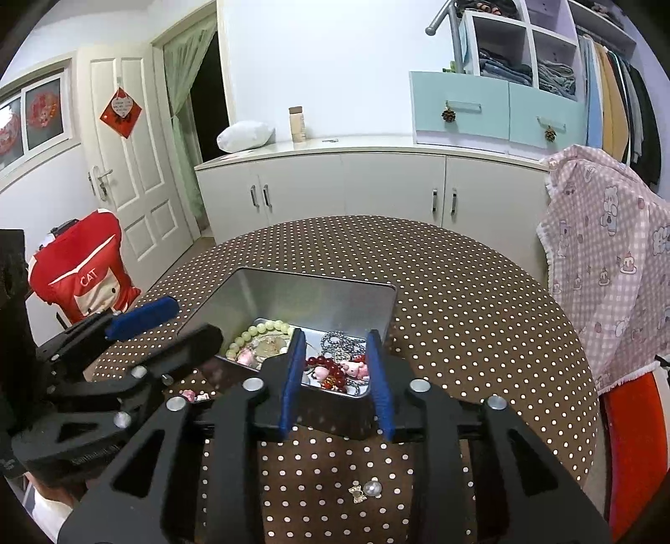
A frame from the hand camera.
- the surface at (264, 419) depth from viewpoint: 6 cm
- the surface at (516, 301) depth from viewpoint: 23 cm
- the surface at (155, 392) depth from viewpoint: 8 cm
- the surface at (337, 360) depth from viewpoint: 21 cm
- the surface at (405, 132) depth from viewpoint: 112 cm
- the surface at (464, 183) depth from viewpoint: 77 cm
